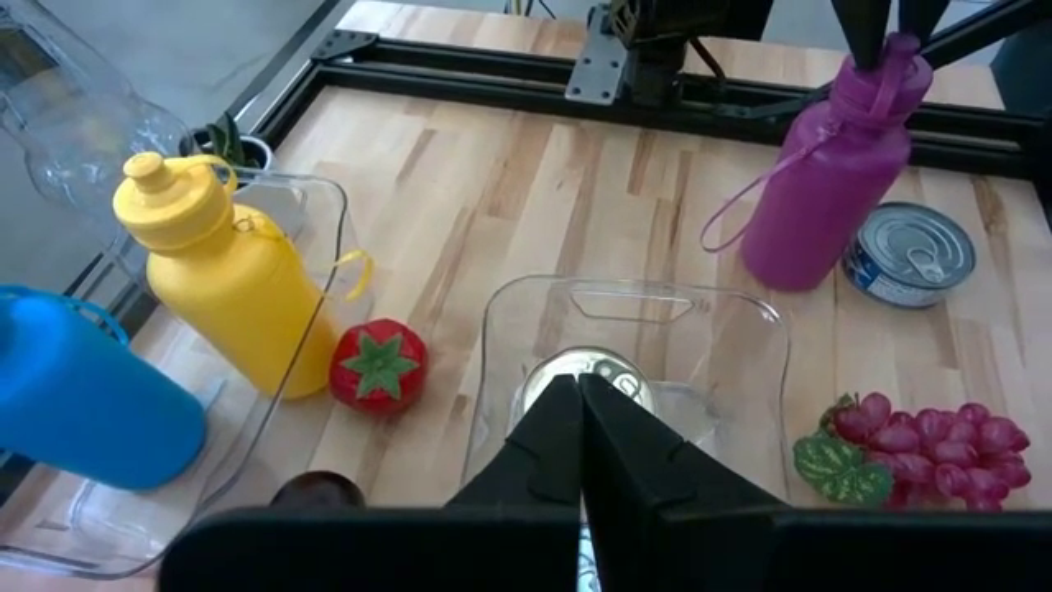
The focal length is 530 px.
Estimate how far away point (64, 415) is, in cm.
27.3
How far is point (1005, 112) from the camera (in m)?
0.51
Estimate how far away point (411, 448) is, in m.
0.37
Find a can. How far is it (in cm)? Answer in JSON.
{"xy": [911, 252], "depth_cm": 41.0}
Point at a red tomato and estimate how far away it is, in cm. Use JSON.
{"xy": [378, 369], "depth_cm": 34.2}
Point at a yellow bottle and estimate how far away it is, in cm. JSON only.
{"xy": [227, 278], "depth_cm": 28.2}
